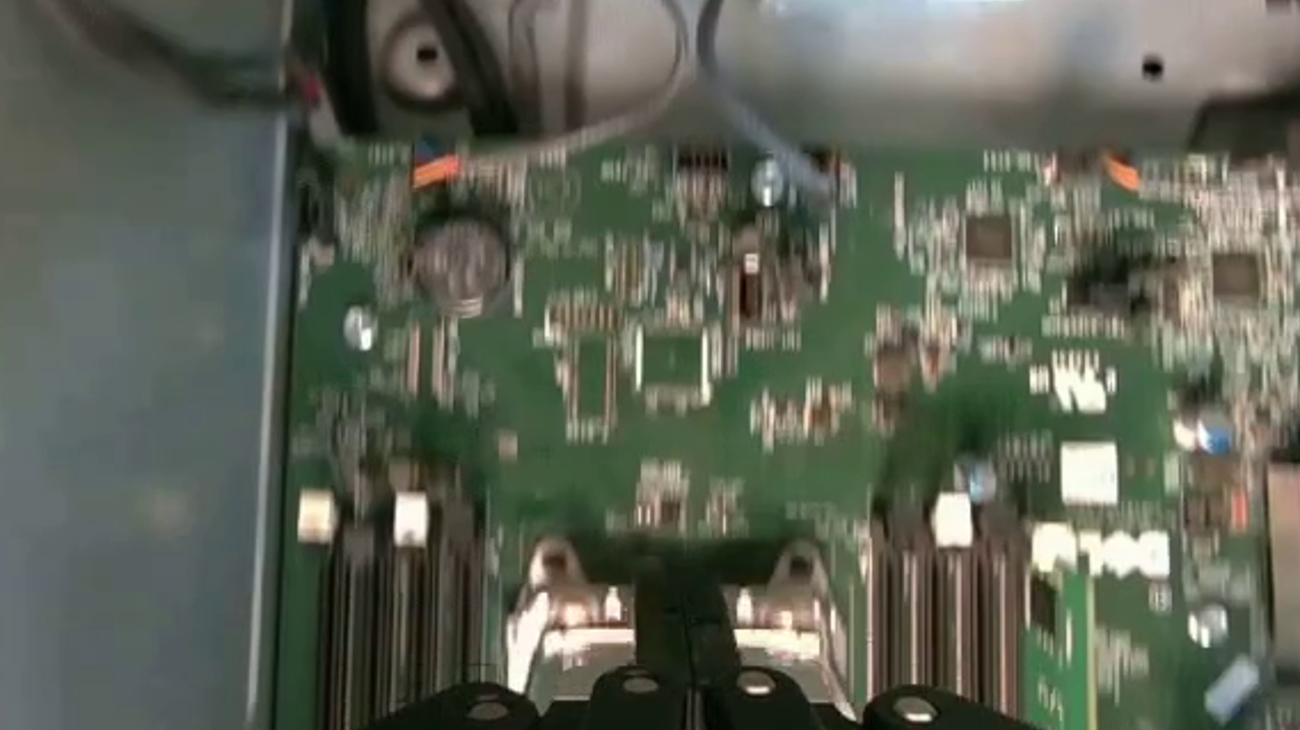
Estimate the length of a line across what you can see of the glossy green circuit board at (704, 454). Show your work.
Real span ≈ 22.5 cm
Endpoints: (287, 447), (1264, 465)
Span in pixels = √((1264 - 287)² + (465 - 447)²) = 977 px
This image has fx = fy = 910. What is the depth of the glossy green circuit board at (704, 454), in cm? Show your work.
Depth = focal length · real span / span in pixels = 910 · 22.5 / 977 = 21.0 cm
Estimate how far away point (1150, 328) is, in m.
0.209
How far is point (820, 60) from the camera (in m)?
0.230
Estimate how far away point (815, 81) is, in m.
0.229
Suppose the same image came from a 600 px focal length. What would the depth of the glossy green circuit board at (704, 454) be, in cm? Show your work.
Depth = focal length · real span / span in pixels = 600 · 22.5 / 977 = 13.8 cm
